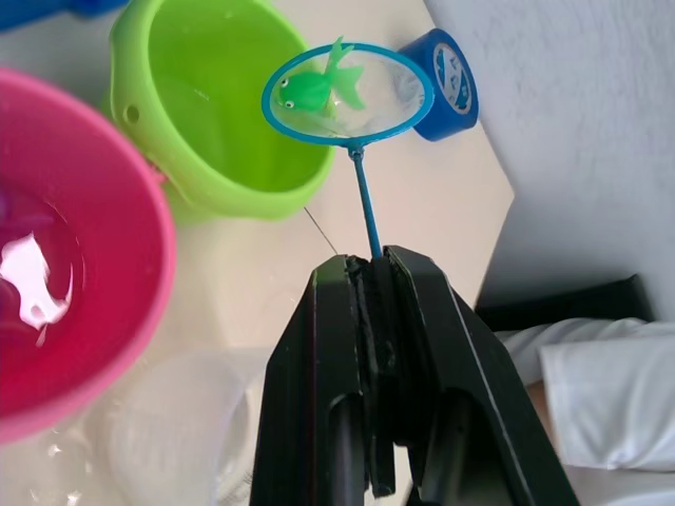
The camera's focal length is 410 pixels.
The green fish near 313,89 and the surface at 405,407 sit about eighteen centimetres from each other.
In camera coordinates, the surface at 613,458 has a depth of sixty-one centimetres.
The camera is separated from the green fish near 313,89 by twenty-one centimetres.
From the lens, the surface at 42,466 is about nineteen centimetres away.
